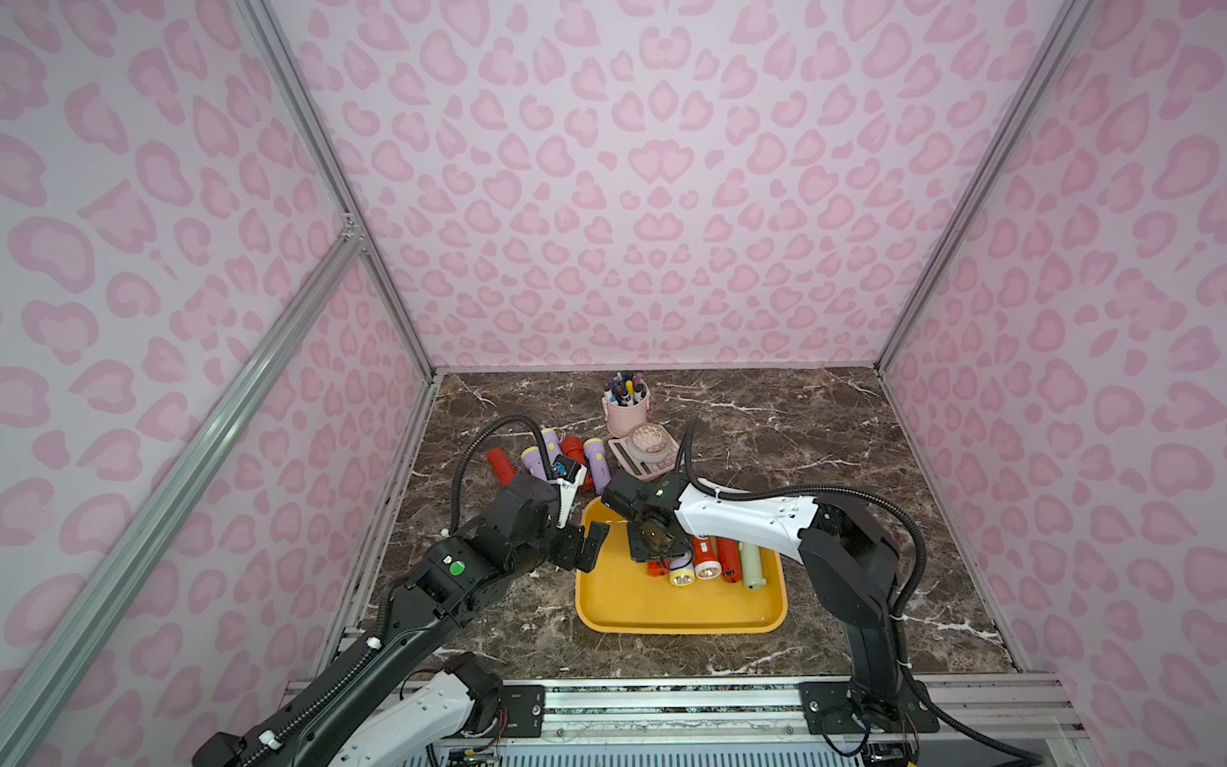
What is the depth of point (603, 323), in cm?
116.2
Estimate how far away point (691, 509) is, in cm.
61.1
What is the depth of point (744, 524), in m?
0.565
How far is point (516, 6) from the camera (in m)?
0.724
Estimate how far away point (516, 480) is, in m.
0.566
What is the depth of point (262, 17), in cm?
69.1
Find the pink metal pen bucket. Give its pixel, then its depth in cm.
(624, 422), 107.4 cm
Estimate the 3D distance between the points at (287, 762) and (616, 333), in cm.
96.1
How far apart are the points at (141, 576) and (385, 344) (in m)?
0.670
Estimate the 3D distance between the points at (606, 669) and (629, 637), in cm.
6.2
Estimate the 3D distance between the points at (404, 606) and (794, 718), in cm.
62.0
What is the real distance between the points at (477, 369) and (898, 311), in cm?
106.1
